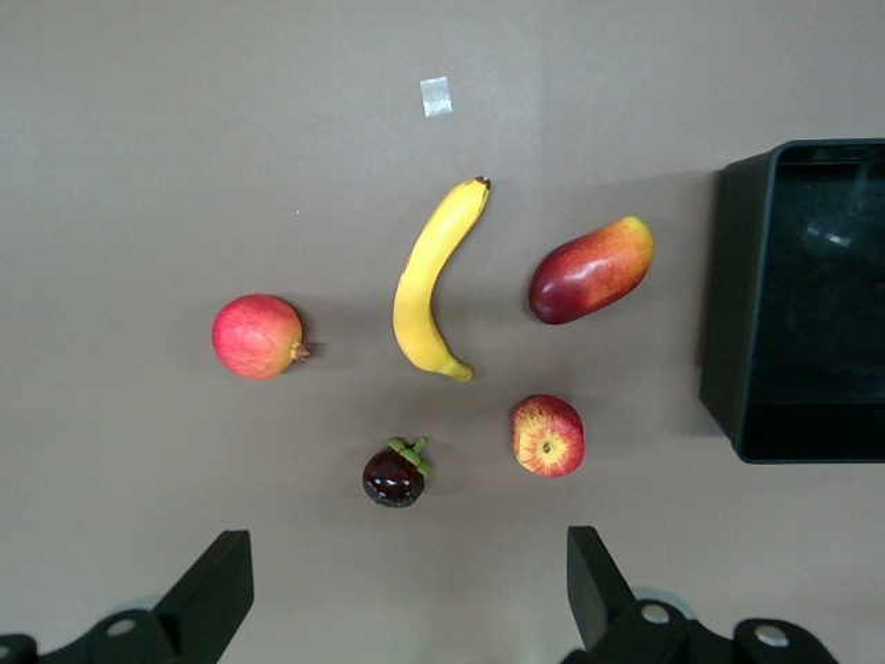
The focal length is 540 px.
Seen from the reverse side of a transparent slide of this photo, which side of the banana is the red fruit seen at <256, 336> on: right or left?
Right.

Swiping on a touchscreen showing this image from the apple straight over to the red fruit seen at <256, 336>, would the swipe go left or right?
Left.

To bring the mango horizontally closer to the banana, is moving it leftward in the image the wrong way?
No.

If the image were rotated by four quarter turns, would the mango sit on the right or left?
Right.

